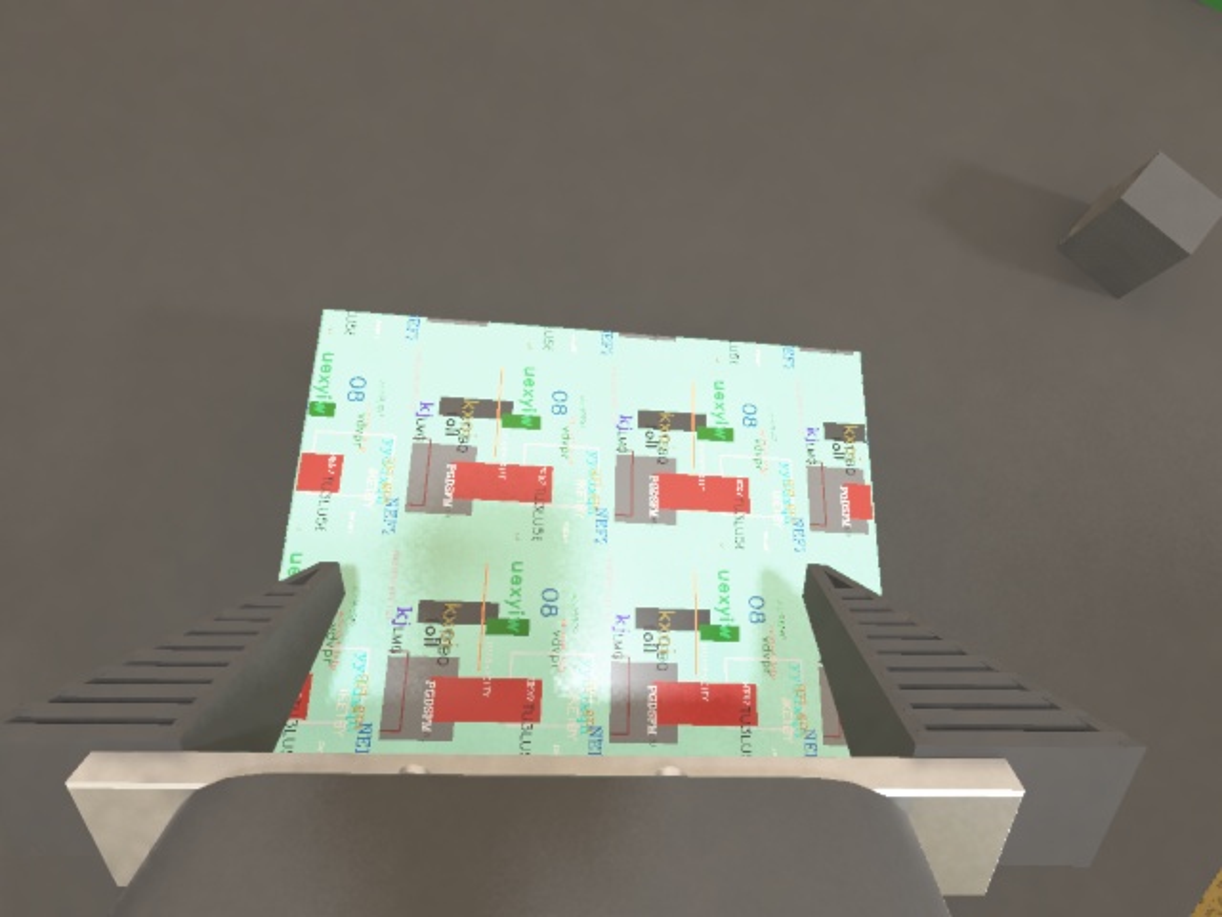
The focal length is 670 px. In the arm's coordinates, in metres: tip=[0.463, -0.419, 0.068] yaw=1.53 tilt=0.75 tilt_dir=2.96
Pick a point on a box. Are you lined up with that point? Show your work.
Box: at (573, 539)
Spot straight below the gripper: (564, 591)
Gap right in the image ≈ 0.001 m
Gap up in the image ≈ 0.014 m
Image right, in the arm's axes = (cos(yaw), sin(yaw)) = (cos(1.53), sin(1.53)) = (0.041, 0.999)
Image up, in the arm's axes = (-sin(yaw), cos(yaw)) = (-0.999, 0.041)
Move = gap right * image right + gap up * image up = 0.001 * (0.041, 0.999) + 0.014 * (-0.999, 0.041) = (-0.014, 0.002) m
New position = tip + move = (0.463, -0.419) + (-0.014, 0.002) = (0.449, -0.417) m
Distance to move = sqrt((-0.014)^2 + 0.002^2) = 0.014 m
Lined up (within 0.02 m)? 0.014 < 0.02, so yes
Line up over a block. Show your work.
Block: at (1142, 226)
Spot straight below the gripper: (564, 591)
Gap right in the image ≈ 0.204 m
Gap up in the image ≈ 0.134 m
Image right, in the arm's axes = (cos(yaw), sin(yaw)) = (cos(1.53), sin(1.53)) = (0.041, 0.999)
Image up, in the arm's axes = (-sin(yaw), cos(yaw)) = (-0.999, 0.041)
Move = gap right * image right + gap up * image up = 0.204 * (0.041, 0.999) + 0.134 * (-0.999, 0.041) = (-0.126, 0.209) m
New position = tip + move = (0.463, -0.419) + (-0.126, 0.209) = (0.337, -0.210) m
Distance to move = sqrt((-0.126)^2 + 0.209^2) = 0.244 m
Lined up before moving (within 0.02 m)? 0.244 >= 0.02, so no
